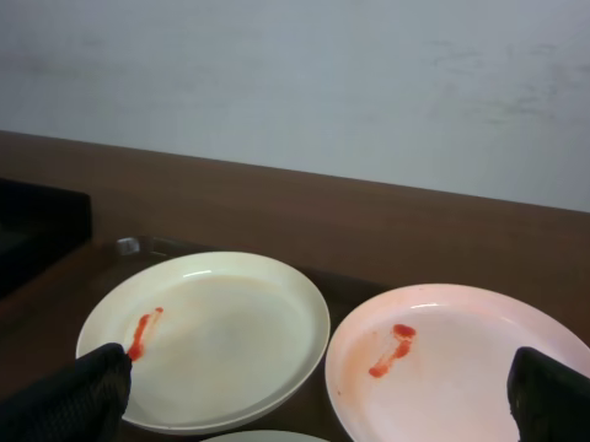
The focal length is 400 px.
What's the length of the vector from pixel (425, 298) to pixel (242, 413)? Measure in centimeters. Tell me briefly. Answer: The distance of pixel (425, 298) from pixel (242, 413) is about 17.7cm.
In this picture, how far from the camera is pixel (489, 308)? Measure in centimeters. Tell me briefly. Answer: Looking through the camera, pixel (489, 308) is about 32.8cm away.
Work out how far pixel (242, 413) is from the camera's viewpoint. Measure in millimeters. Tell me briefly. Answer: The range from the camera to pixel (242, 413) is 263mm.
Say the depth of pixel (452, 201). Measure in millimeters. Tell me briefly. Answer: The distance from the camera to pixel (452, 201) is 562mm.
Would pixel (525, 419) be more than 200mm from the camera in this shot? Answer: No.
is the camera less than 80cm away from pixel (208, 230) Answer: Yes.
